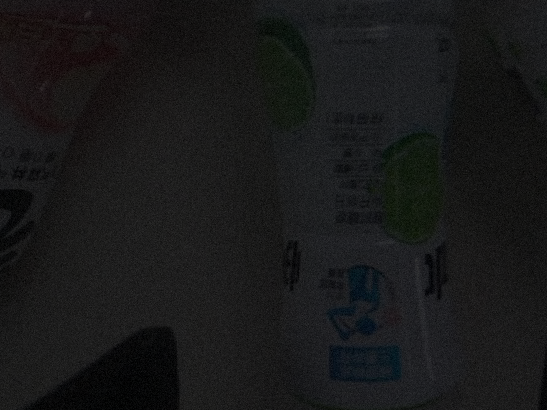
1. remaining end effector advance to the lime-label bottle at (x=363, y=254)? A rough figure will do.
7 centimetres along the approach axis.
